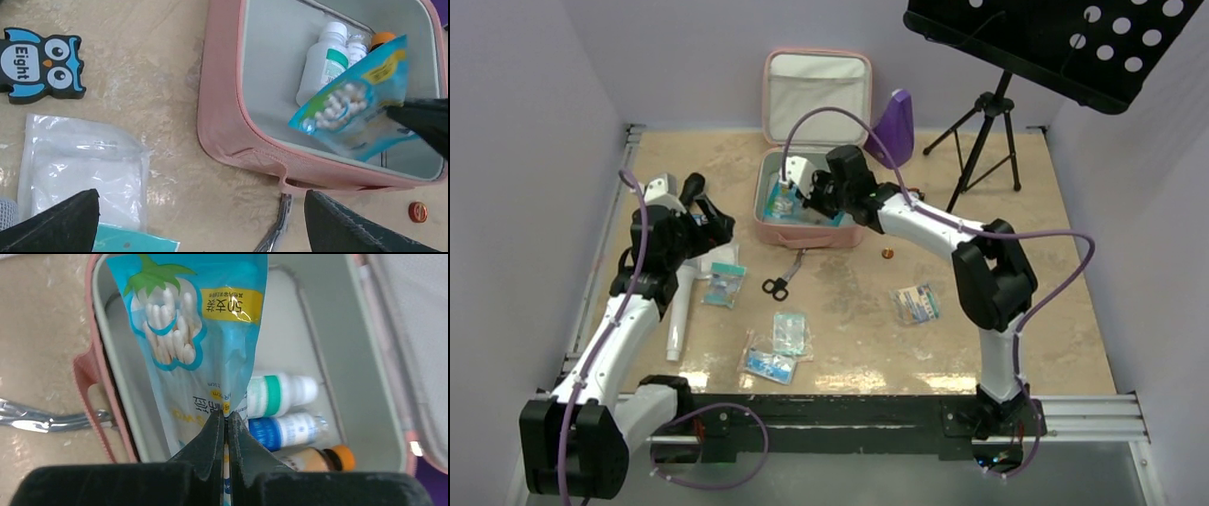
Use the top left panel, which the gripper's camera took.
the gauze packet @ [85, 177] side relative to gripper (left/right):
left
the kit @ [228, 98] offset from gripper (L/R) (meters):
right 0.015
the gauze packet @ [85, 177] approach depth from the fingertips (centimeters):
7.3
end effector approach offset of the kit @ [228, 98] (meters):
0.124
